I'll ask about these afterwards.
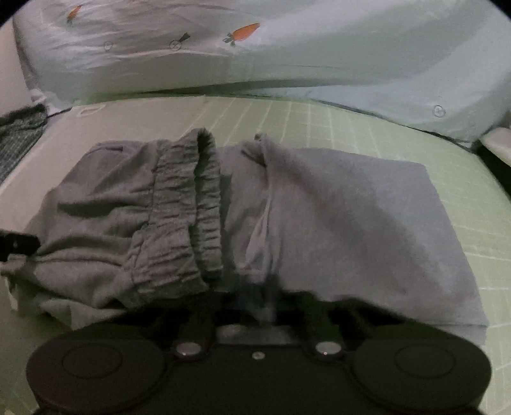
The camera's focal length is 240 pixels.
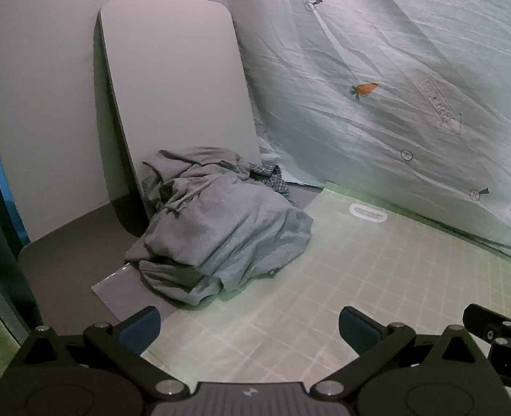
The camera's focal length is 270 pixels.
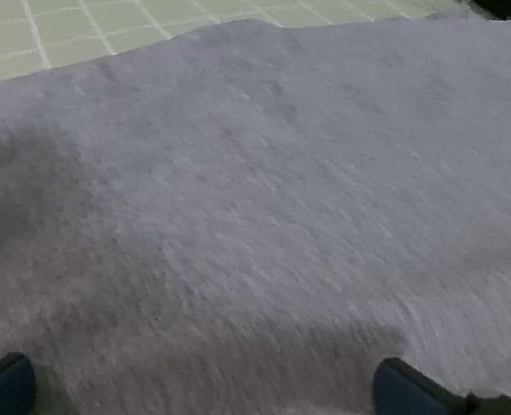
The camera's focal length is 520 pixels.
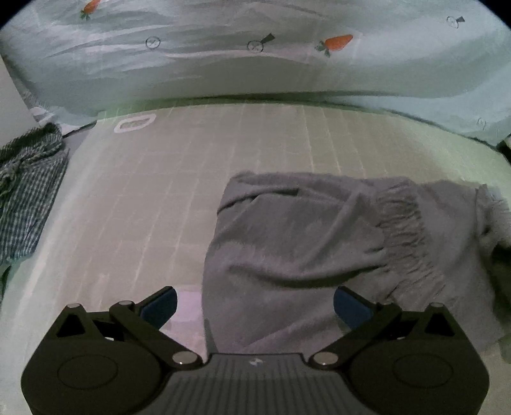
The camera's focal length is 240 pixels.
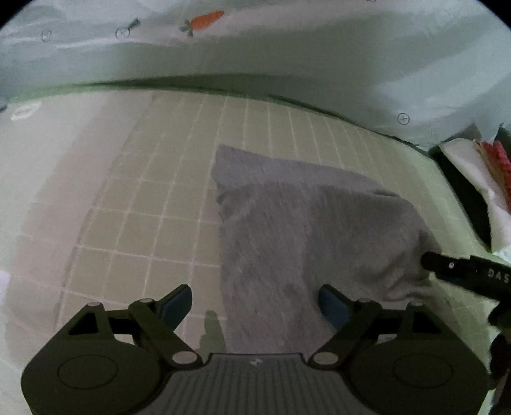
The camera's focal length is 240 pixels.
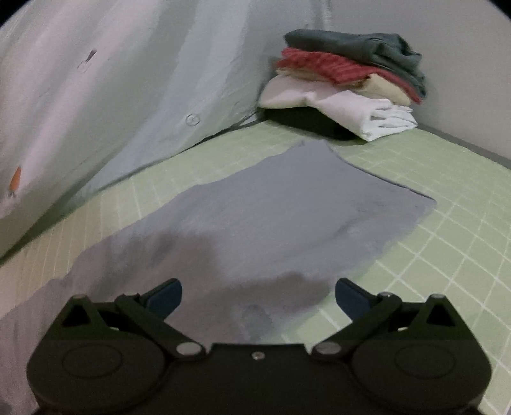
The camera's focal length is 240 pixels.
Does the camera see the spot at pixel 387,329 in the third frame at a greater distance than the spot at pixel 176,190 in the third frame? No.
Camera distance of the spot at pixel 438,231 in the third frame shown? 20 cm.
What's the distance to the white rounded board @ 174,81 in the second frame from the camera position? 54 cm.
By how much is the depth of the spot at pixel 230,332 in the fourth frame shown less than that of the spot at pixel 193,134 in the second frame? 42 cm.
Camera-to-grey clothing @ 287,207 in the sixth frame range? 28 cm.
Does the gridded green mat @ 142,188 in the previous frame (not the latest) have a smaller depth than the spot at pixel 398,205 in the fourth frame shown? No.
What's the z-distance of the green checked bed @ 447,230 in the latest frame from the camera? 20 cm.
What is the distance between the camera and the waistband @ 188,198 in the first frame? 18 cm.
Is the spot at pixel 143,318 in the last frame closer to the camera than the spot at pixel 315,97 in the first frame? Yes.
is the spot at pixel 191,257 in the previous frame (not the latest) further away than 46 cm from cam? No.
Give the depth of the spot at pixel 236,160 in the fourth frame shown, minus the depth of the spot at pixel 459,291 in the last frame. 17 cm.
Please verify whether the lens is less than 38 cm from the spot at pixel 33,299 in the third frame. Yes.
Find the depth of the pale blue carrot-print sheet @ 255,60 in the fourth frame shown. 34 cm.
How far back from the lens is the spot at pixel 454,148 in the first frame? 39 cm.
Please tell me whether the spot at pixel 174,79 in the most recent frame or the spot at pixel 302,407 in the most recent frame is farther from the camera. The spot at pixel 174,79 in the most recent frame.
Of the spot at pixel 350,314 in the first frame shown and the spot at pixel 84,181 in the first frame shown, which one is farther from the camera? The spot at pixel 84,181 in the first frame shown.
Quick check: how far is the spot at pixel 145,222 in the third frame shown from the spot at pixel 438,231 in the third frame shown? 11 cm.
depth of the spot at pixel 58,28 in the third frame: 30 cm.
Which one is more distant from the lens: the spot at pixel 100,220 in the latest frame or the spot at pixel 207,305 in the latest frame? The spot at pixel 100,220 in the latest frame.
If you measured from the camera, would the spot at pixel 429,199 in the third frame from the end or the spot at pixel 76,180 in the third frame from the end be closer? The spot at pixel 429,199 in the third frame from the end.
